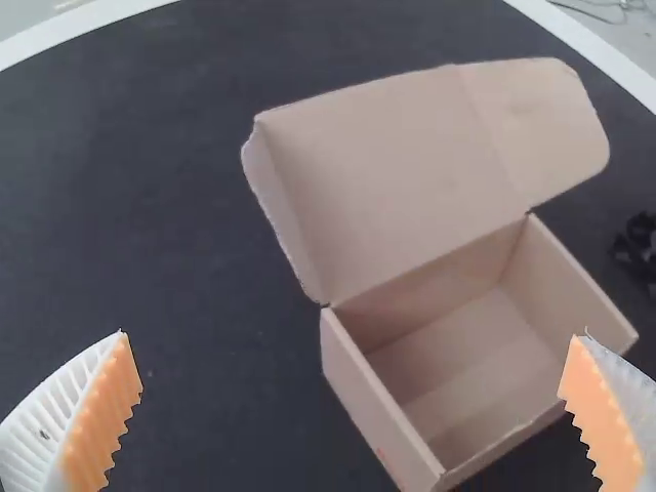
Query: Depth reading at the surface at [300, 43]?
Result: 71 centimeters
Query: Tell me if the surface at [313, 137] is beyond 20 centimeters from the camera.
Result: yep
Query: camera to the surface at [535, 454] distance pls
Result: 38 centimeters
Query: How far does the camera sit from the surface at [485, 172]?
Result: 39 centimeters
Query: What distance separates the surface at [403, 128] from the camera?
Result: 38 centimeters
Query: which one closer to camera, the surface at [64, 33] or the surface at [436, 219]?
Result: the surface at [436, 219]
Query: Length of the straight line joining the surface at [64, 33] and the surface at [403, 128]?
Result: 70 centimeters
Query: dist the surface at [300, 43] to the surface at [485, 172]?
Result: 42 centimeters
